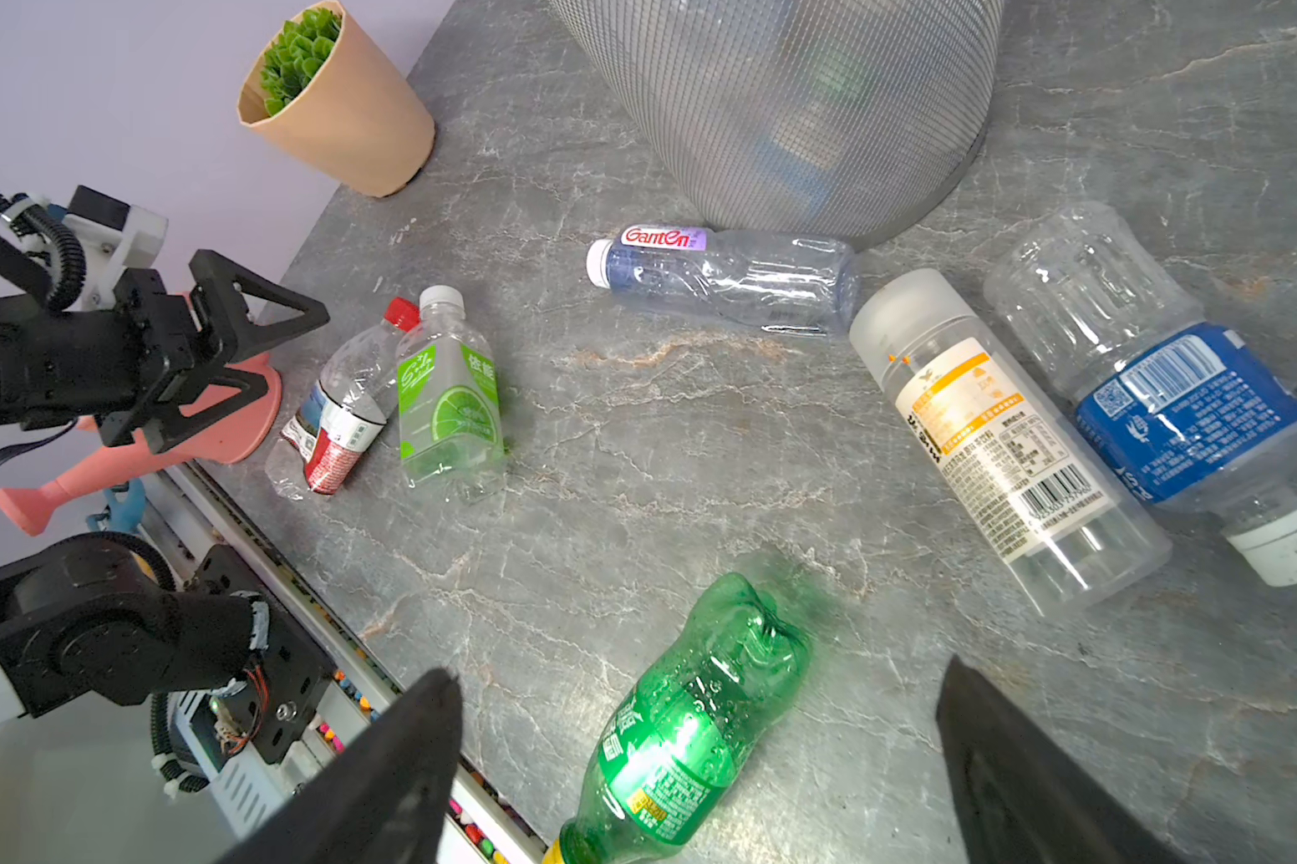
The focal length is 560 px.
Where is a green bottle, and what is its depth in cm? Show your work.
Position in the image: (682, 734)
Edge pixels: (614, 713), (722, 793)
Size in the image = sqrt((722 - 614)^2 + (793 - 713)^2) = 134 px
Real size: about 5.8 cm
Distance from the camera = focal length * real size / size in the image = 560 * 5.8 / 134 = 24.2 cm
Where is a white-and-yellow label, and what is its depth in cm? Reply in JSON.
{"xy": [1027, 490], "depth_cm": 23.1}
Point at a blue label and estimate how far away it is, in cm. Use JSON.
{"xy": [1194, 403], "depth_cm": 21.7}
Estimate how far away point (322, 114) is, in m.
0.496
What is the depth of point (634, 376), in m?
0.396
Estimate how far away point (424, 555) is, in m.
0.415
